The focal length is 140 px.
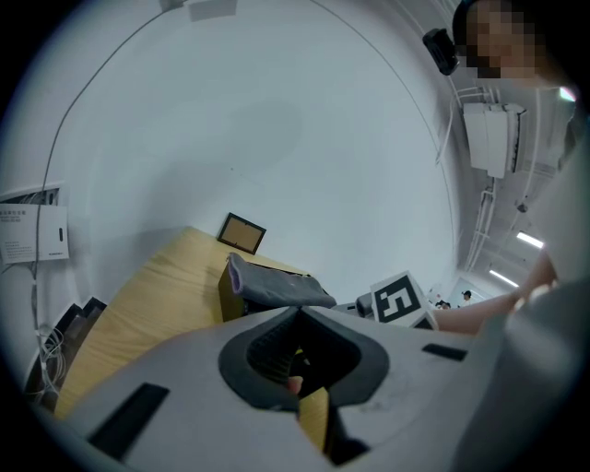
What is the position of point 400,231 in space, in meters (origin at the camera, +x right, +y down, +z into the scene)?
(0.762, -0.031, 0.881)

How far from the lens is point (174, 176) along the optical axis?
1.143ft

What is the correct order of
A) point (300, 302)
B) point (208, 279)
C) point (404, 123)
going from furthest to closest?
point (404, 123)
point (208, 279)
point (300, 302)

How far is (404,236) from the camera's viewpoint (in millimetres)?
922

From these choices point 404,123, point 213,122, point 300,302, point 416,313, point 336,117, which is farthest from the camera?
point 404,123

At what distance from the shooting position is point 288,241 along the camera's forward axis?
0.572 m

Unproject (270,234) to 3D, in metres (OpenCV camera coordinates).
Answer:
(-0.101, -0.006, 0.536)

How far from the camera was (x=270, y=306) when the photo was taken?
20.1cm

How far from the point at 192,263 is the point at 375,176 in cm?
84.3

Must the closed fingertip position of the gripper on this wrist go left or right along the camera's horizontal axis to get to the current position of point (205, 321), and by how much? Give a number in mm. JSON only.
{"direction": "left", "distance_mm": 157}

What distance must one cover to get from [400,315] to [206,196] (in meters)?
0.555

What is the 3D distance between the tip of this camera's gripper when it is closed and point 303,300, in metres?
0.164

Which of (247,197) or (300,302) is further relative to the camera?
(247,197)

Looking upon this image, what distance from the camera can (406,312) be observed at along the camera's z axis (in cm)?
12.0

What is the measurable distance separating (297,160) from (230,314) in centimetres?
51.1

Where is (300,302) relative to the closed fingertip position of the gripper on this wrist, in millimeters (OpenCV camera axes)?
(1, 74, 139)

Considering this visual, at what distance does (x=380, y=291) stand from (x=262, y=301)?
0.546 ft

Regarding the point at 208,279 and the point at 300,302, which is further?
the point at 208,279

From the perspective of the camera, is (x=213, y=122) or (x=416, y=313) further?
(x=213, y=122)

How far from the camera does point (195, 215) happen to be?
0.415 metres

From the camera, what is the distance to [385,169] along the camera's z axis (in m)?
0.651

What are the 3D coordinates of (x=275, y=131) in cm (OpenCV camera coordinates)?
(-7.5, -36.9, 41.9)

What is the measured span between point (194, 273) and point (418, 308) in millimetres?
388

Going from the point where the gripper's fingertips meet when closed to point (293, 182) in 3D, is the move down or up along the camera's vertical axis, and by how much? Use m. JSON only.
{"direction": "up", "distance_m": 0.254}

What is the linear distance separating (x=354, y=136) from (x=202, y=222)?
725 millimetres

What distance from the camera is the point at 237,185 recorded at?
437mm

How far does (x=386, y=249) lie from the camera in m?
0.872
